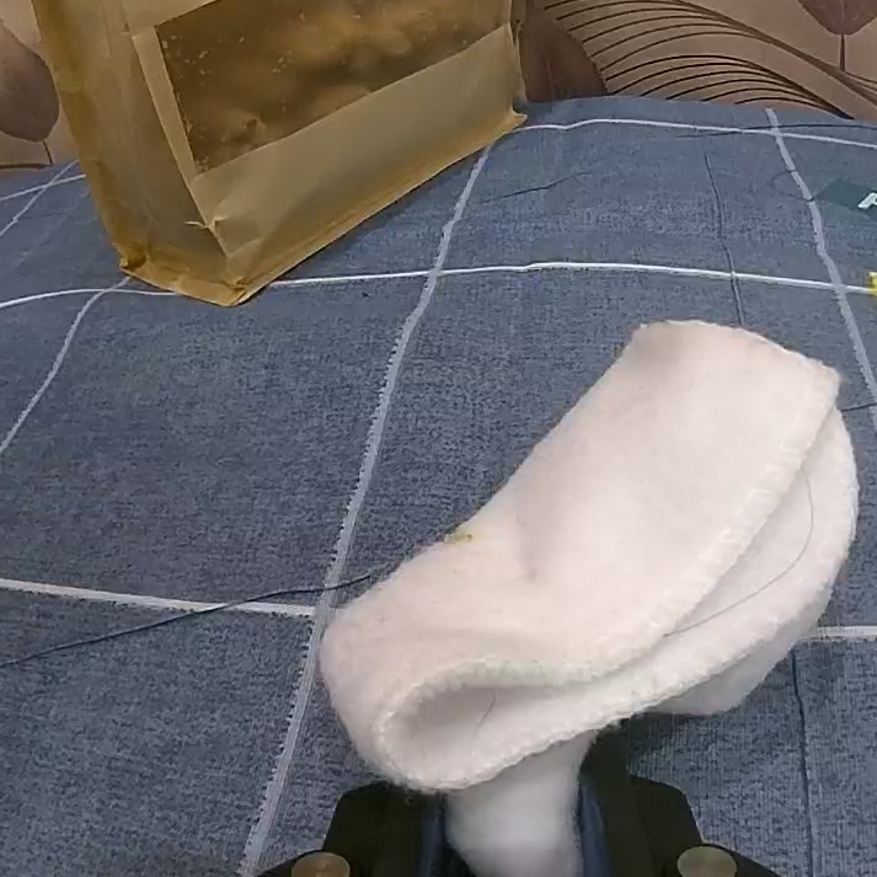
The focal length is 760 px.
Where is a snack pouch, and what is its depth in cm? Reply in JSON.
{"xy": [268, 3], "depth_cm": 18.1}
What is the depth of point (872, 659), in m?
0.129
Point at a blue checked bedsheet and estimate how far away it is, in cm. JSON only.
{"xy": [22, 482], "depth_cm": 18.2}
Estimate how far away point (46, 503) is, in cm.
17.6
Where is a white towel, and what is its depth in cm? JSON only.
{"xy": [613, 556], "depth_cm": 9.6}
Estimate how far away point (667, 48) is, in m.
0.301
